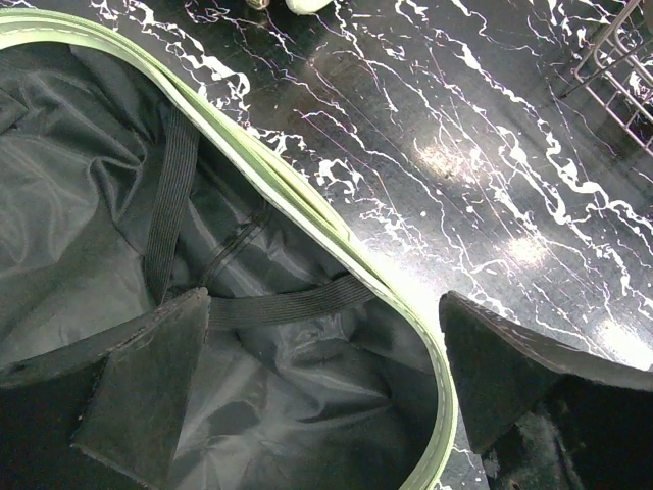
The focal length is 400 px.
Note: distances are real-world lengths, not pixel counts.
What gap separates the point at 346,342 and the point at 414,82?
0.853 ft

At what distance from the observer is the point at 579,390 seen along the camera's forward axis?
6.8 cm

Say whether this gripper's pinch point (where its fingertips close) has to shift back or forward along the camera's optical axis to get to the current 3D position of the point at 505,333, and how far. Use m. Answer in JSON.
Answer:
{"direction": "back", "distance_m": 0.049}

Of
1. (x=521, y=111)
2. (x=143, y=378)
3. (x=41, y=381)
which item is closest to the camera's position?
(x=41, y=381)

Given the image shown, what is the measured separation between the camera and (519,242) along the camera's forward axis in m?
0.398

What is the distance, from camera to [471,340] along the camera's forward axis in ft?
0.383

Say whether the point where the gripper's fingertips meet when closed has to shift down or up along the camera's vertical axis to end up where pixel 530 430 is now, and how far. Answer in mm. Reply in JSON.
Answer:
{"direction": "down", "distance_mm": 19}

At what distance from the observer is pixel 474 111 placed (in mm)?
400

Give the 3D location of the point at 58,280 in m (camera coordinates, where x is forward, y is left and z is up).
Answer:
(0.310, 0.212, -0.025)

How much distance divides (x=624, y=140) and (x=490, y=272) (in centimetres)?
21.8

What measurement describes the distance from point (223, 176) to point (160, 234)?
6.5cm

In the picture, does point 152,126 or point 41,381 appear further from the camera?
point 152,126

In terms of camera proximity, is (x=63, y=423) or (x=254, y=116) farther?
(x=254, y=116)

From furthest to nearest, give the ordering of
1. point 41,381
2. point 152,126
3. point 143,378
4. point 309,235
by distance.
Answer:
1. point 152,126
2. point 309,235
3. point 143,378
4. point 41,381

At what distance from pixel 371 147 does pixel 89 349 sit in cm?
33.0

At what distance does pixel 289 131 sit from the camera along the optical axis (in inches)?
14.50

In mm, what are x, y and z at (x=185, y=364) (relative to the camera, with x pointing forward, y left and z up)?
(126, 45, -37)

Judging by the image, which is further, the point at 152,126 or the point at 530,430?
the point at 152,126

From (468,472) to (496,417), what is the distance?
33.4 cm

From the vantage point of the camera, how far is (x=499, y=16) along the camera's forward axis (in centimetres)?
41.2

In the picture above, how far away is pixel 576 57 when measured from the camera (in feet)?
1.393

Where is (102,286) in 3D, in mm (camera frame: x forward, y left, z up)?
(311, 178, -30)

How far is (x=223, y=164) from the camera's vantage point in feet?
0.984

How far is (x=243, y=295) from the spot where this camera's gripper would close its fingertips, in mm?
167

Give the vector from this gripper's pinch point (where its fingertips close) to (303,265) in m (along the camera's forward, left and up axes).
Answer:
(0.163, 0.017, 0.006)

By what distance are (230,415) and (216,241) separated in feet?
0.470

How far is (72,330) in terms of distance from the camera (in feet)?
1.001
